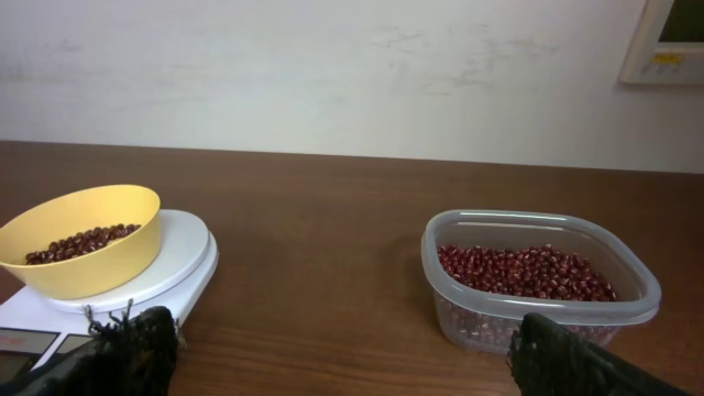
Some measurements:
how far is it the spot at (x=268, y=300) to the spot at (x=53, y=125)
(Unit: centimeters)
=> approximately 63.3 cm
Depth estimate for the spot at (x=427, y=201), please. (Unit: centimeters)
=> approximately 49.4 cm
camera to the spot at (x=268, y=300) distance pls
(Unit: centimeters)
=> approximately 33.1 cm
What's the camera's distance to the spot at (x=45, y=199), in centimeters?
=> approximately 49.3 cm
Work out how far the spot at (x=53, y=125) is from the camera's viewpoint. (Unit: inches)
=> approximately 26.3 in
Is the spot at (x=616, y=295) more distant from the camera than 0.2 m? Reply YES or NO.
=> YES
